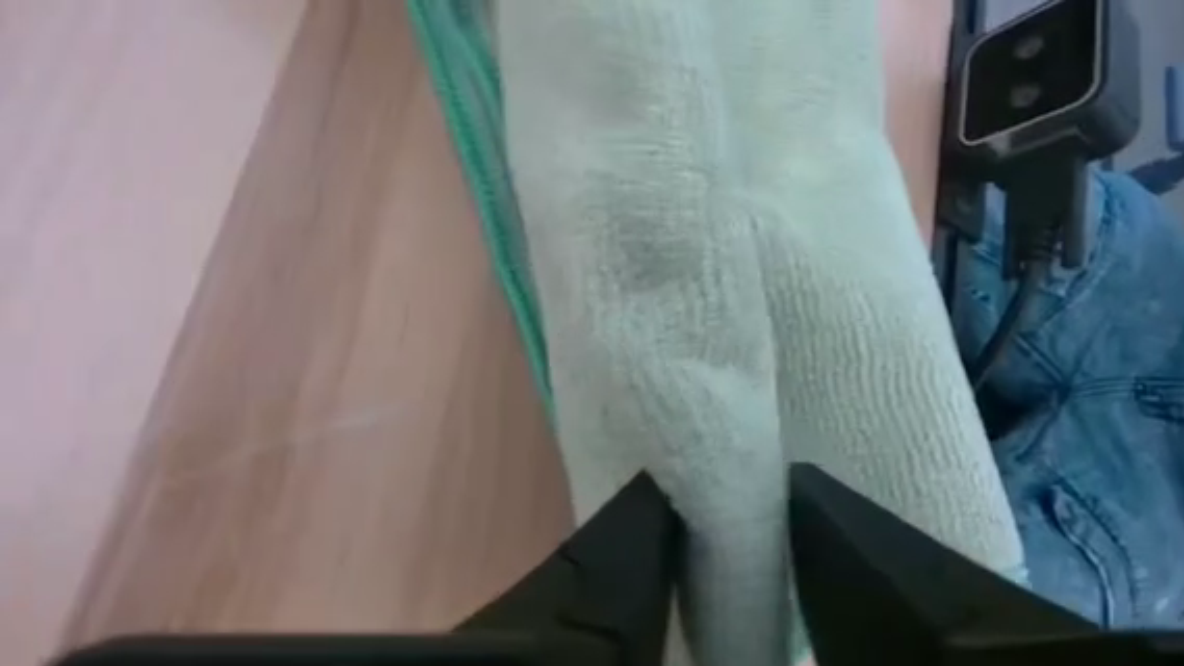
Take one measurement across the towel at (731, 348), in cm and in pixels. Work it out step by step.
True span ≈ 7.6 cm
Edge pixels: (553, 397), (936, 294)
Span in the image = √((936 - 553)² + (397 - 294)²) = 397 px
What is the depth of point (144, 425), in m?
0.11
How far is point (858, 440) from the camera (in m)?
0.12
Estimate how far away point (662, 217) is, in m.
0.11
